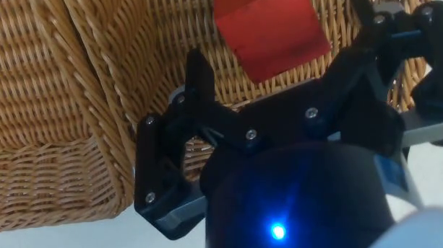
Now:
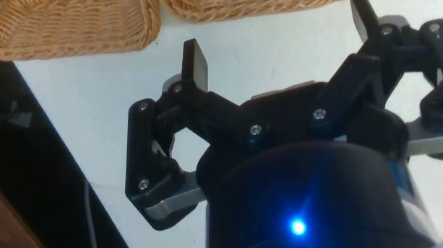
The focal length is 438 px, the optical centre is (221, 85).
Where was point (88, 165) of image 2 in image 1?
out of view
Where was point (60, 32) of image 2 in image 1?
[6, 194]
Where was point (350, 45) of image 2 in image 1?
hidden
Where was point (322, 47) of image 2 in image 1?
hidden
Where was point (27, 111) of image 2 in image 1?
out of view
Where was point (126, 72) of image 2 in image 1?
hidden
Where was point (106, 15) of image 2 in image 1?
[65, 168]
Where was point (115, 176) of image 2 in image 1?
out of view
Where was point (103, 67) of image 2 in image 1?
hidden
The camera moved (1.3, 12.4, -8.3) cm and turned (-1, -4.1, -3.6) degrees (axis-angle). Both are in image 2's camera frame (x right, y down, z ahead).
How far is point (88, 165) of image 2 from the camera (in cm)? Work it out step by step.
Same point in image 1: out of view, so can't triangulate
Estimated depth ≈ 64.4 cm
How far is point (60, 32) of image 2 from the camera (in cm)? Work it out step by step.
Same point in image 1: (6, 194)
Lens distortion: small
Without the rotation = (6, 194) rotated by (1, 4.1, 3.6) degrees = (38, 170)
Shift in y = 170 - 32 = 138 px
Pixels from centre = 170 - 85 = 85 px
Depth = (focal length * move down - pixels from centre * move ahead) / shift = (438 * 12.4 - 85 * (-8.3)) / 138 = (5431.2 - (-705.5)) / 138 = 6136.7 / 138 = 44.5 cm
